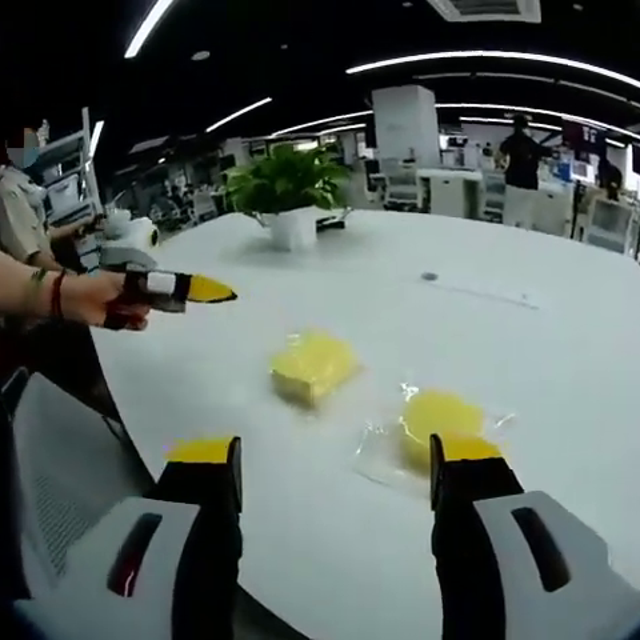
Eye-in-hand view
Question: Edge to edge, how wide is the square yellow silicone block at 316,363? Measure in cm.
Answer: 10.6 cm.

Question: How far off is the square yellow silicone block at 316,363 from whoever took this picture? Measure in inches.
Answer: 13.3 in.

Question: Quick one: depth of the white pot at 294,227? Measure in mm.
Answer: 801 mm.

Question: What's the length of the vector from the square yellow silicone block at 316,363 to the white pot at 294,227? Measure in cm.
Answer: 57.2 cm.

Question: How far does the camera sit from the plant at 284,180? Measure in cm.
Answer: 69.2 cm.

